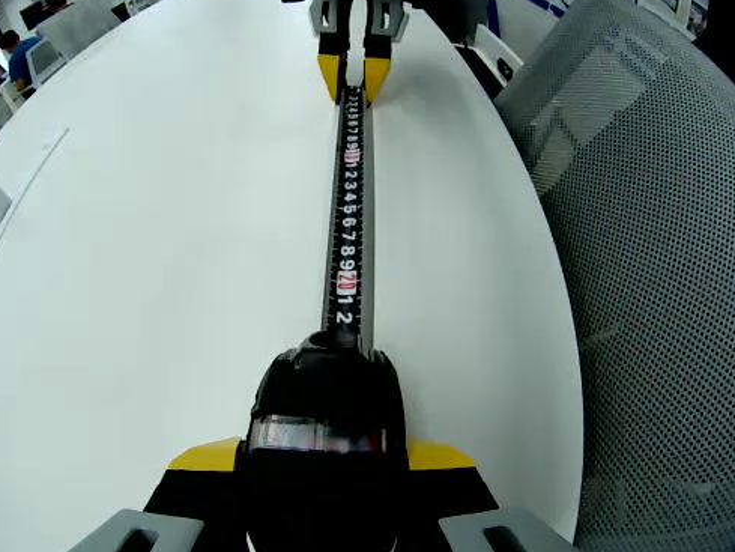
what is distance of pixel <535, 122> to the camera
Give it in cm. 27.6cm.
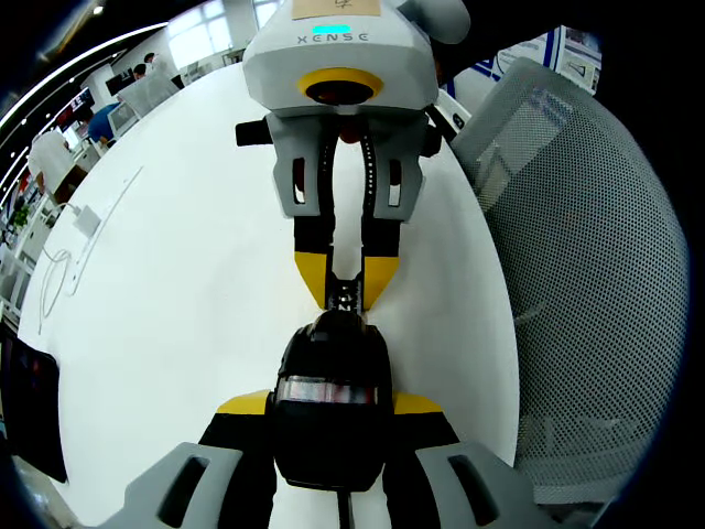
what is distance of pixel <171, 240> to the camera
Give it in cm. 21.5cm.
